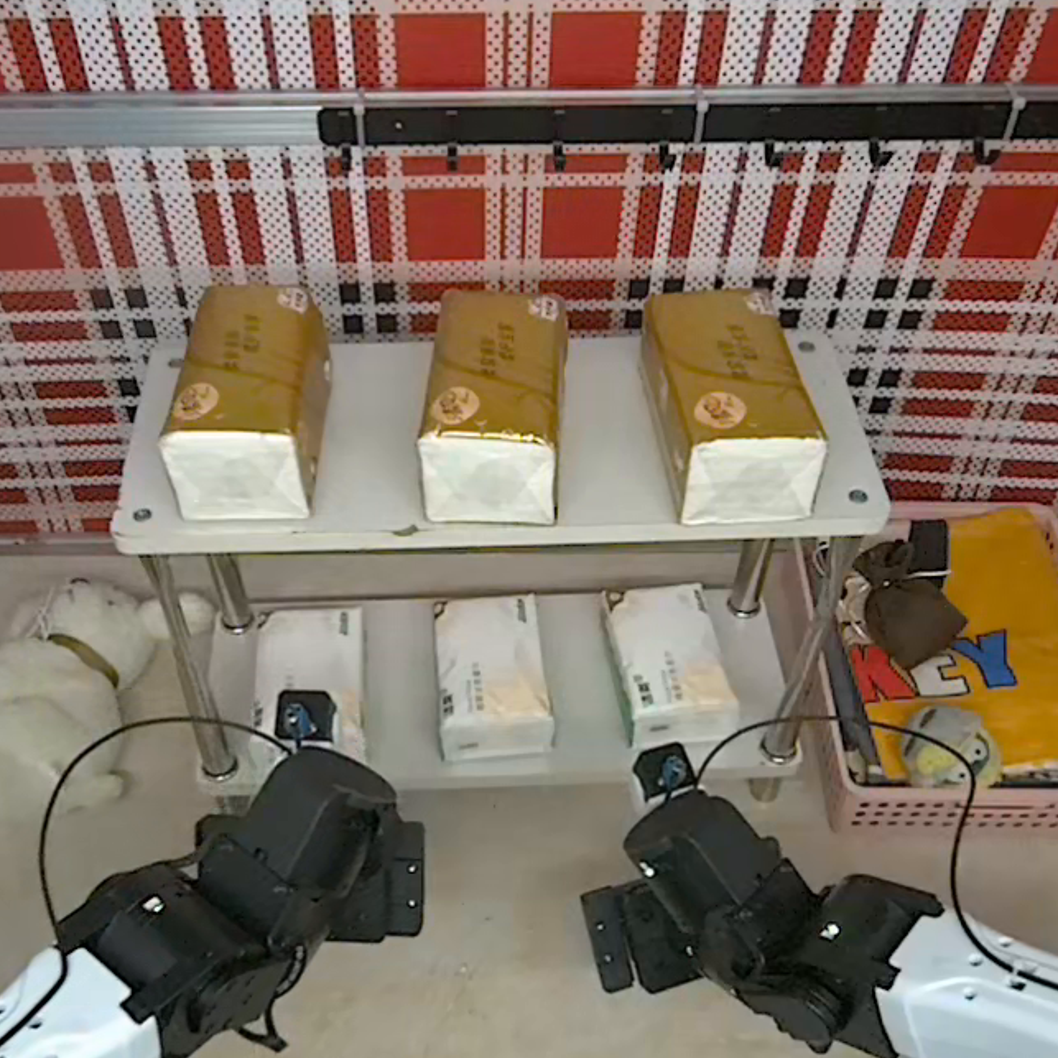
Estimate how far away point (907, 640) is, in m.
1.046
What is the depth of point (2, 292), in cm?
105.9
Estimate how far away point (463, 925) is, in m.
0.971
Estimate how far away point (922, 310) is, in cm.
109.2
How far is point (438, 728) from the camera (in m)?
0.960
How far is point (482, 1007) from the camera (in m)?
0.927
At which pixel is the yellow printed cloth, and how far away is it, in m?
(1025, 658), 1.034 m
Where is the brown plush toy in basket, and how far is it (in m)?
(910, 617), 1.044 m
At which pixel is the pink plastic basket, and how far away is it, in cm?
(966, 683), 102.3 cm
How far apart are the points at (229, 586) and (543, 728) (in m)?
0.305
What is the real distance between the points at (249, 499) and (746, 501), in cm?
30.7
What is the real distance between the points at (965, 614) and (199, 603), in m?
0.687
